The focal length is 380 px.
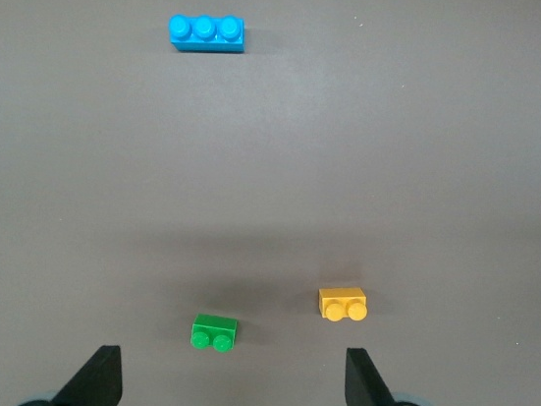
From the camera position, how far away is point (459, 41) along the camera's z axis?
1.742ft

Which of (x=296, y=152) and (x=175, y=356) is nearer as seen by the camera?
(x=296, y=152)

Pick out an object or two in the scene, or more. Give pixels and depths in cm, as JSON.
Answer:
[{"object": "green brick", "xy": [214, 332], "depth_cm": 54.0}, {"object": "blue brick", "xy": [205, 32], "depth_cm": 47.8}, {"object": "yellow block", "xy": [344, 303], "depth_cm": 53.9}]

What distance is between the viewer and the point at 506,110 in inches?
21.45

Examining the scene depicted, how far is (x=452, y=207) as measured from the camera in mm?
562

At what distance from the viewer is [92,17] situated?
20.36 inches

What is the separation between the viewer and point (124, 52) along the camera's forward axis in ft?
1.72

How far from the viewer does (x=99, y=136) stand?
53.9cm

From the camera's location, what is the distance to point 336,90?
53.7 cm

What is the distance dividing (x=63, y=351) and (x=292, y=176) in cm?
45.2

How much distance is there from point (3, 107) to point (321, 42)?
45.9cm

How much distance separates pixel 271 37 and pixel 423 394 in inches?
23.24

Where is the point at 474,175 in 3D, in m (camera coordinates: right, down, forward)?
(0.295, -0.040, 0.557)

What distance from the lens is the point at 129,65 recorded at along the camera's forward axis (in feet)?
1.73

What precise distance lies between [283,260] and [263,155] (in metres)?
0.16

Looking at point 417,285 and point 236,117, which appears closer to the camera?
point 236,117

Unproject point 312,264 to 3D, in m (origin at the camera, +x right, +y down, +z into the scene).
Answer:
(0.063, 0.093, 0.571)
